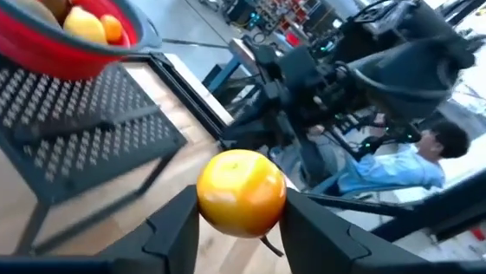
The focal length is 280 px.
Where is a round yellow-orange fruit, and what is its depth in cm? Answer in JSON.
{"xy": [242, 190], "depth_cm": 8.7}
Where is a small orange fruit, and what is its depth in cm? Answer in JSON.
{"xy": [111, 23], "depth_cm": 36.2}
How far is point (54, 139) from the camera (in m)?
0.269
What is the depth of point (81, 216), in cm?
38.5
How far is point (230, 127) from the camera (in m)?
0.354
